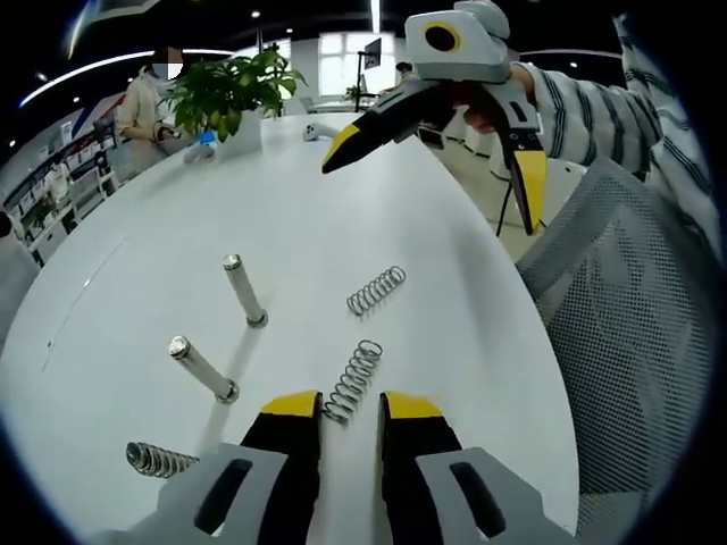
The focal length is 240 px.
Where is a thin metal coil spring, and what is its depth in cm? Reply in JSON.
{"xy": [353, 380], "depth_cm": 13.6}
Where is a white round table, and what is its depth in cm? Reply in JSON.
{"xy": [477, 329], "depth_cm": 16.1}
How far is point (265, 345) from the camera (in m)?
0.152
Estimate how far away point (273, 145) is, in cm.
60.3
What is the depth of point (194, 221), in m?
0.280
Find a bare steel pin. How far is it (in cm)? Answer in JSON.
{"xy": [202, 368], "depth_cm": 9.6}
